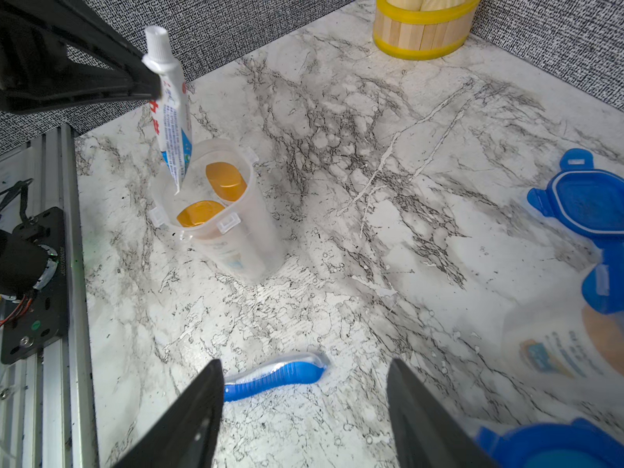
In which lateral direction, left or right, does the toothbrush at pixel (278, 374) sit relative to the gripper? left
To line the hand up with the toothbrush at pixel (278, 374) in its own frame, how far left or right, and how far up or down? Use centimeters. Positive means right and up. (-2.8, -13.9)
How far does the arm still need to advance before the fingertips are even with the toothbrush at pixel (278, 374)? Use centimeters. 10.0
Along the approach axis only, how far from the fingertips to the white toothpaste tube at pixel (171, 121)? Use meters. 0.105
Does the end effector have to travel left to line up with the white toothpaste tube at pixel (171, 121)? yep
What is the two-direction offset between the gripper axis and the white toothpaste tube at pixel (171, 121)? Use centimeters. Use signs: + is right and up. (-8.3, 7.0)
